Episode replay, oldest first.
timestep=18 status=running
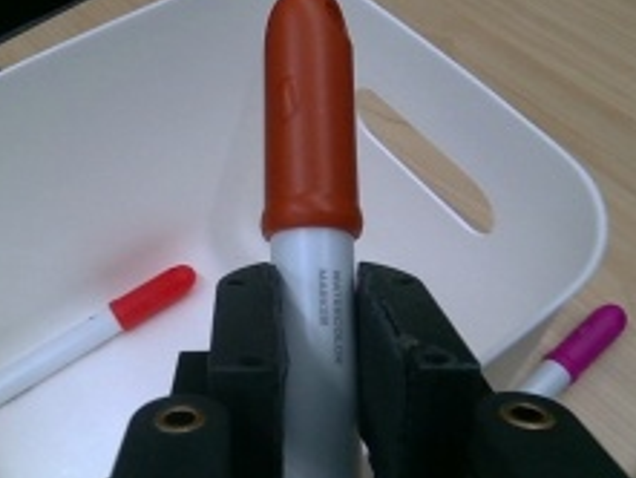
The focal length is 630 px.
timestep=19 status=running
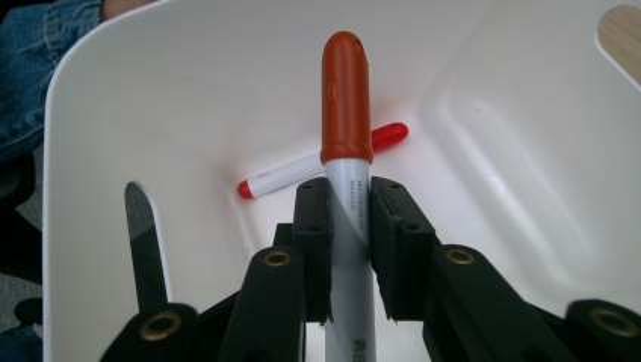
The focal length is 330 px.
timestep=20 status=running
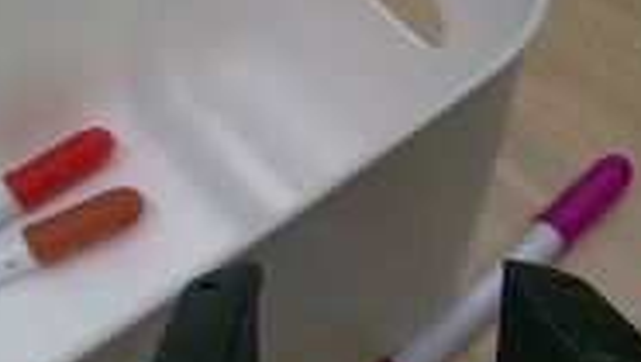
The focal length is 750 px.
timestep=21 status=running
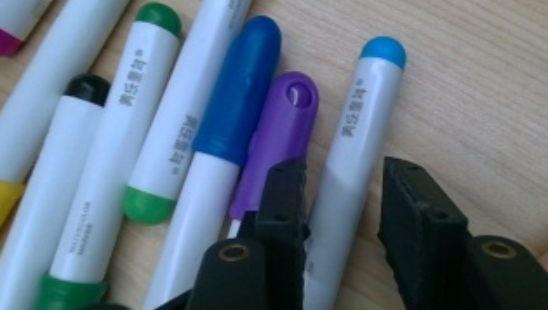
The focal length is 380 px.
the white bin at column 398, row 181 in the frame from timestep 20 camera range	0.155 m
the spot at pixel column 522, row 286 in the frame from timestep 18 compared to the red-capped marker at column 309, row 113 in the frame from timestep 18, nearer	the red-capped marker at column 309, row 113 in the frame from timestep 18
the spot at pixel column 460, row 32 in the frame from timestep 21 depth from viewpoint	0.121 m
